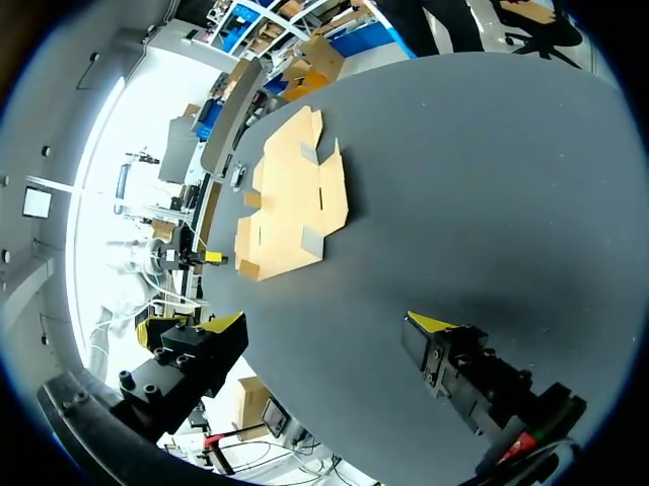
Q1. Which one is closer up, the surface at (234, 154) or the surface at (282, 136)?
A1. The surface at (282, 136).

Q2. Find the distance between the surface at (238, 156) and the camera. (Unit: cm)
A2. 73.1 cm.

Q3. Need depth of the surface at (333, 186) from the camera. (Unit: cm)
A3. 33.6 cm.

Q4. Which of the surface at (221, 170) and the surface at (352, 334) is at the front, depth-wise?
A4. The surface at (352, 334).

Q5. Estimate how far from the lens the surface at (414, 231) is. (Unit: cm)
A5. 23.2 cm.

